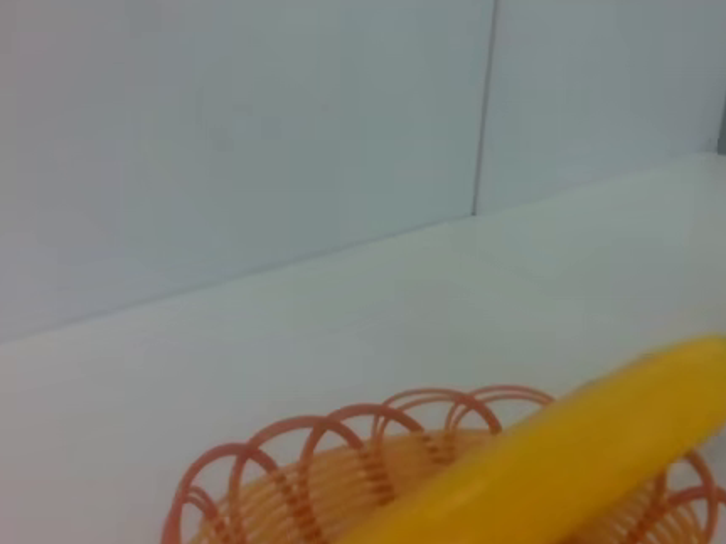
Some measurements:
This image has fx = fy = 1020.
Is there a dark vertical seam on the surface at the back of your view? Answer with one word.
Yes

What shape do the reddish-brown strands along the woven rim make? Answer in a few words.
Rounded, overlapping loops

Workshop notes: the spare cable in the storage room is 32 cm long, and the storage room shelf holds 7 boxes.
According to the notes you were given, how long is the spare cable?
The spare cable is 32 cm long.

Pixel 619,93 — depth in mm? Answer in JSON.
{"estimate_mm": 819}

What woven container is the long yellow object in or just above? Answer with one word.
Basket

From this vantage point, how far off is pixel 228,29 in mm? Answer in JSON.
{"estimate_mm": 519}

